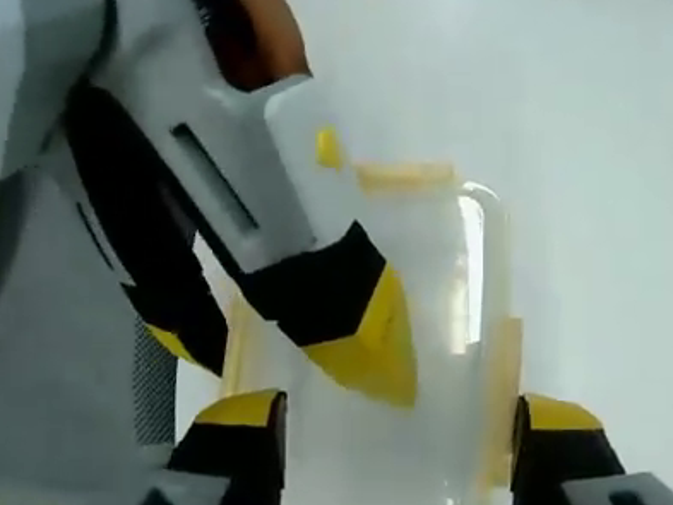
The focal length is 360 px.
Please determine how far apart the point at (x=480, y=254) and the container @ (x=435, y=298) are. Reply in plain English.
A string stretched from the point at (x=480, y=254) to the container @ (x=435, y=298) would measure 1.4 inches.
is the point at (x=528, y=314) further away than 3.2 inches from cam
Yes
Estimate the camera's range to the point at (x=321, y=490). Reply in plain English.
From where the picture was taken, the point at (x=321, y=490) is about 7.2 inches away.
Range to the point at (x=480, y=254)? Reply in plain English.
The point at (x=480, y=254) appears at a camera distance of 7.7 inches.
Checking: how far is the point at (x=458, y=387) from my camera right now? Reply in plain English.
The distance from the camera to the point at (x=458, y=387) comes out to 7.0 inches.
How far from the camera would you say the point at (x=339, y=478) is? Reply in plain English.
The point at (x=339, y=478) appears at a camera distance of 7.2 inches.
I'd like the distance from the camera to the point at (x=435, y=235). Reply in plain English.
Looking through the camera, the point at (x=435, y=235) is about 8.2 inches away.
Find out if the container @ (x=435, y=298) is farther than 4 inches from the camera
Yes
